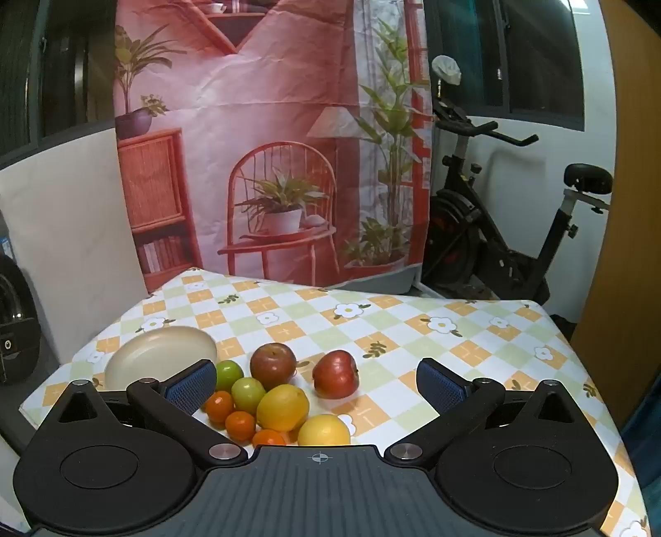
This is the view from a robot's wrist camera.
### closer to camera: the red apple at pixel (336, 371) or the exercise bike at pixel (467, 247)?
the red apple

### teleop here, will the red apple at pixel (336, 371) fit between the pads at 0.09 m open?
yes

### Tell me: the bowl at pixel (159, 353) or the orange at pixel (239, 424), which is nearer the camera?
the orange

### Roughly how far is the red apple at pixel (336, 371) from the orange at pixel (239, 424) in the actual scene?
0.132 m

